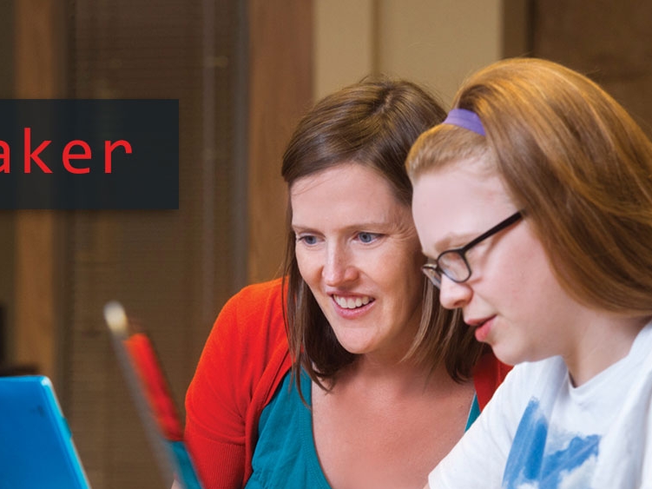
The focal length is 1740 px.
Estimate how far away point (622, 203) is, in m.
1.44
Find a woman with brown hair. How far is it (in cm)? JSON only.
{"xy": [330, 355], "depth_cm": 198.7}
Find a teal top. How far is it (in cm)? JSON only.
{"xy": [295, 479], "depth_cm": 196.7}
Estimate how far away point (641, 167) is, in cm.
146.0
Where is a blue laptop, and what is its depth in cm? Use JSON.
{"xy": [38, 481], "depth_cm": 154.6}
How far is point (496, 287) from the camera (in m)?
1.46
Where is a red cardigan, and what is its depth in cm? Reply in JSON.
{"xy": [255, 384], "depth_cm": 204.1}
